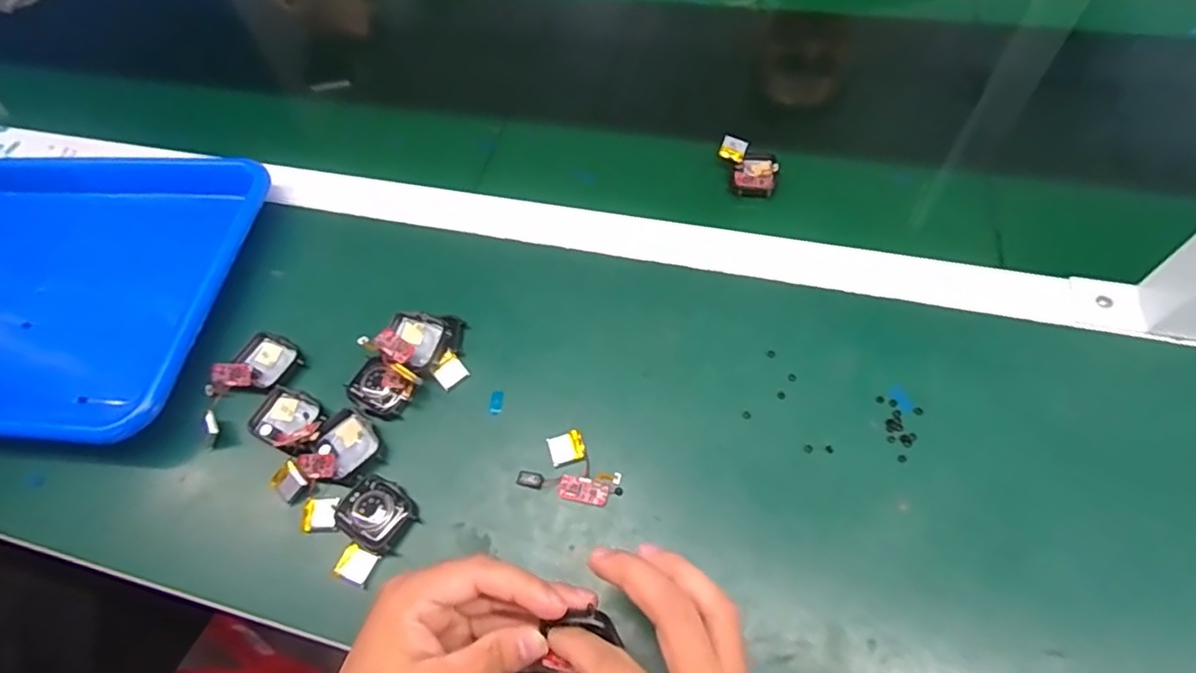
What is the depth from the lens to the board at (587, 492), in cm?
37.2
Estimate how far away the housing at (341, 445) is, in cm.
39.8
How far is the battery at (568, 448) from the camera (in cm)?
38.5
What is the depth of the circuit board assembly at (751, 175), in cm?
49.7
